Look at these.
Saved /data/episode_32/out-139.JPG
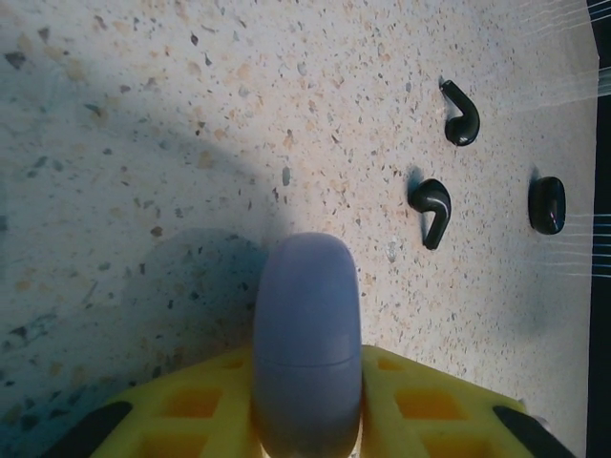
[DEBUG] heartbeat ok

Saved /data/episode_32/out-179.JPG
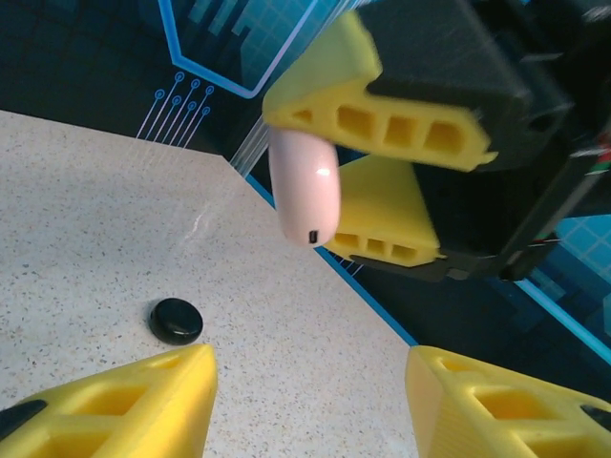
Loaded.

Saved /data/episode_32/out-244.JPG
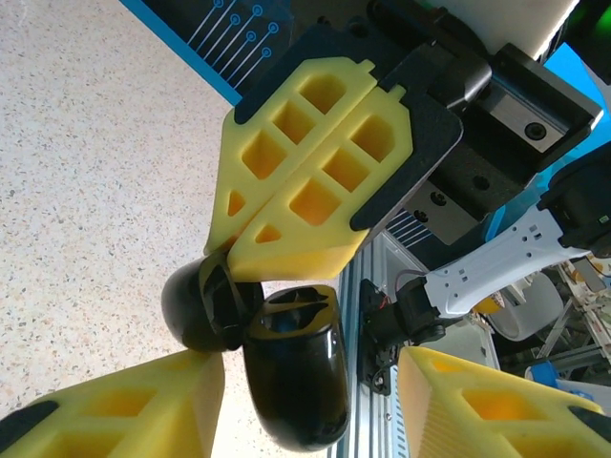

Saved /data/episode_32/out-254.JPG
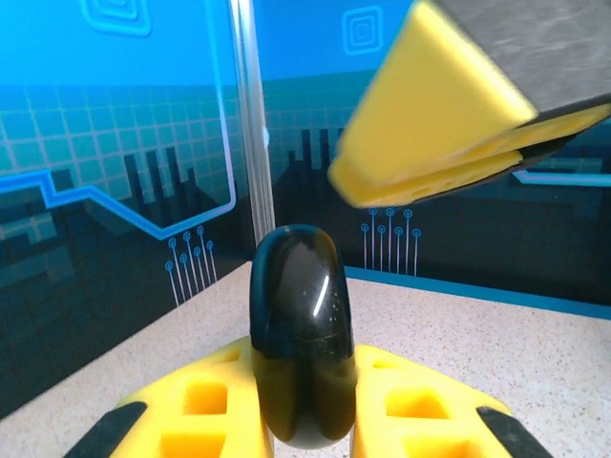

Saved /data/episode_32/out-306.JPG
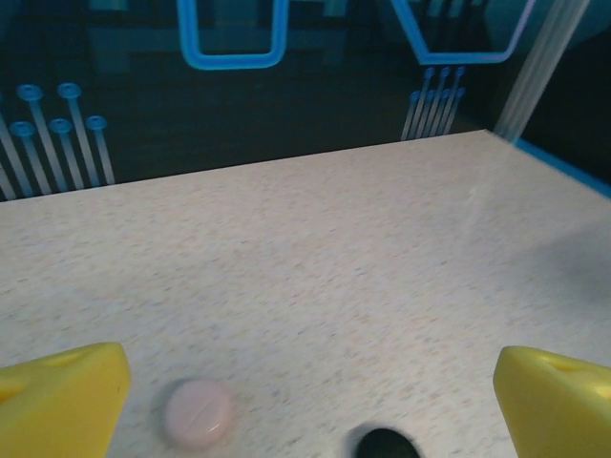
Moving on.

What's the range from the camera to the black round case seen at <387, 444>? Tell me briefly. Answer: Depth: 26.2cm.
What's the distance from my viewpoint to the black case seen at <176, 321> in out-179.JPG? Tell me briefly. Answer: The black case seen at <176, 321> in out-179.JPG sits about 33.4cm away.
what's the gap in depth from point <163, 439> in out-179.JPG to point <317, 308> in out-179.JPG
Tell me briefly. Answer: About 49.6cm.
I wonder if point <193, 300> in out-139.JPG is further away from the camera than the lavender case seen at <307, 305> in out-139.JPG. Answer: yes
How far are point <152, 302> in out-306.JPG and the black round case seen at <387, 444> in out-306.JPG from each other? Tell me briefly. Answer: approx 23.8cm
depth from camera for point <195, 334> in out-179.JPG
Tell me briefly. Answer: It's roughly 33.9cm from the lens.
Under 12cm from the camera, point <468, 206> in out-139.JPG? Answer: no
